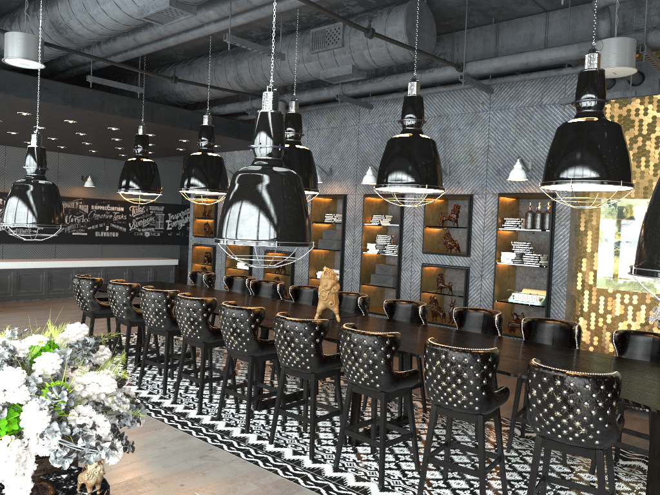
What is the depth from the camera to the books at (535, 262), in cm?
728.5
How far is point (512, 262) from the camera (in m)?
7.464
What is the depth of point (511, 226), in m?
7.467
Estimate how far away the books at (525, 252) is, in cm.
740.4
